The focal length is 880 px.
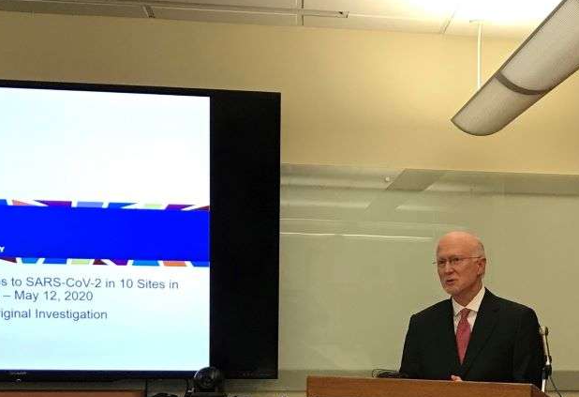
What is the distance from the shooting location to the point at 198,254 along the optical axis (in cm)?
377

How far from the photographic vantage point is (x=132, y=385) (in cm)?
395

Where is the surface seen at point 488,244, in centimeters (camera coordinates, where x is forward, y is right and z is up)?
(415, 96, -22)

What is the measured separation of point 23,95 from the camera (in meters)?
3.81

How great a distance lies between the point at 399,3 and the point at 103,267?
66.3 inches

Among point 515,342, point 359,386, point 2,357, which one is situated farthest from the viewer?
point 2,357

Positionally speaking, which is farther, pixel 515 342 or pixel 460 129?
pixel 460 129

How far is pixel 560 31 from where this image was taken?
99.5 inches

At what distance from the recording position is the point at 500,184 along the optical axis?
13.6 ft

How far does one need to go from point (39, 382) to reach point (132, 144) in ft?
3.67

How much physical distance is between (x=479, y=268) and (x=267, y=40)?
1.58m

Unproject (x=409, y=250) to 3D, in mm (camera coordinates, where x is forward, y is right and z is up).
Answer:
(4130, 574, -245)

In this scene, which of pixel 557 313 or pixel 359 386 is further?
pixel 557 313

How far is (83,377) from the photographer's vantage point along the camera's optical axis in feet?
12.3

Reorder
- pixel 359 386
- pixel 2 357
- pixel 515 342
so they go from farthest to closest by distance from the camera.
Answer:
1. pixel 2 357
2. pixel 515 342
3. pixel 359 386

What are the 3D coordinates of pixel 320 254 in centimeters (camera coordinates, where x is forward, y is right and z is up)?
(413, 15, -27)

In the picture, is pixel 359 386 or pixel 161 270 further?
pixel 161 270

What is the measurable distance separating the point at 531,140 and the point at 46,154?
2.23 meters

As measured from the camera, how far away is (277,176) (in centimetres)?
378

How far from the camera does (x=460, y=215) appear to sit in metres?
4.15

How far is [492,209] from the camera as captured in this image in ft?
13.6

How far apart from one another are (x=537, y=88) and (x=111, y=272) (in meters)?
1.89

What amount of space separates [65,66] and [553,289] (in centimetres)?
252
